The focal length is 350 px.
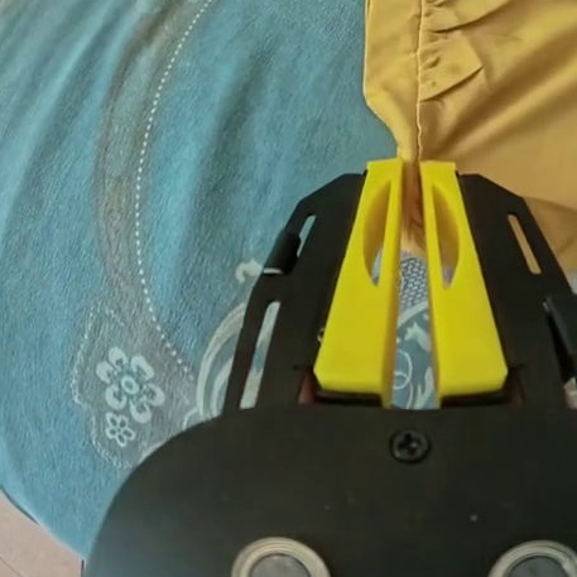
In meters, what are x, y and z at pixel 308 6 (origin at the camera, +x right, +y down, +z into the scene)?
(0.001, -0.178, 0.183)

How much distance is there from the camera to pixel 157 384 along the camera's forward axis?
0.664ft

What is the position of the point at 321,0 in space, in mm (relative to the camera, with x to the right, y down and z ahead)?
(9, -185, 182)

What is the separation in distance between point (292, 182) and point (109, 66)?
147mm

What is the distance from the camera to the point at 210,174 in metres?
0.193

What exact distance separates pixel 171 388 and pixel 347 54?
8.78 inches

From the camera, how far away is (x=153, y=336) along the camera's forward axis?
7.88 inches

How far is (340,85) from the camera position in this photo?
187 mm

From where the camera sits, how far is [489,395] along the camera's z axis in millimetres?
62

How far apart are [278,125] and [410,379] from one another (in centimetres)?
16.3

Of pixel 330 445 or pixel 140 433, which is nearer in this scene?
pixel 330 445

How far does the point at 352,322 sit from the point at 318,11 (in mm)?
211

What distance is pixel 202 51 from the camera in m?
0.189

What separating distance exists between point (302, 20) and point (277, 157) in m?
0.095

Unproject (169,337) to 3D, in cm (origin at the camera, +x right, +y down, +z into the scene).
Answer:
(-6.6, 2.9, 20.0)

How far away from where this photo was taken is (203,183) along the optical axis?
0.634ft

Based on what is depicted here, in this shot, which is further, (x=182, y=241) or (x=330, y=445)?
(x=182, y=241)

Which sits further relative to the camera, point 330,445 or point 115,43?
point 115,43

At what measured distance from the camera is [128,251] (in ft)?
0.651

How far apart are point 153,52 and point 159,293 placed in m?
0.146

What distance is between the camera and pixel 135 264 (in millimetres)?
199
